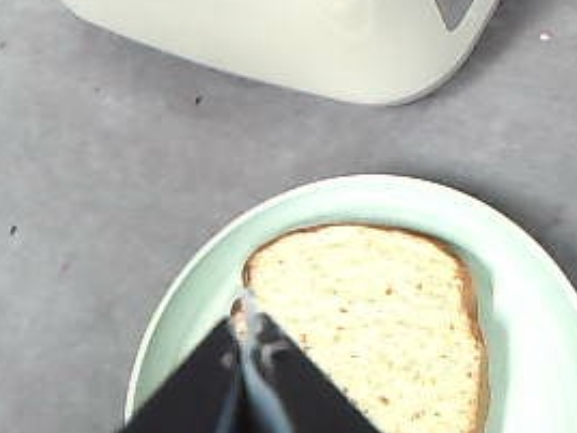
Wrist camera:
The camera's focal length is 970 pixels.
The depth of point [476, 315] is 40.7 cm.
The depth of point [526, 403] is 39.3 cm.
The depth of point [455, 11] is 40.7 cm.
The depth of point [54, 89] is 54.1 cm.
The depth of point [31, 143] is 53.4 cm.
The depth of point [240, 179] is 47.9 cm.
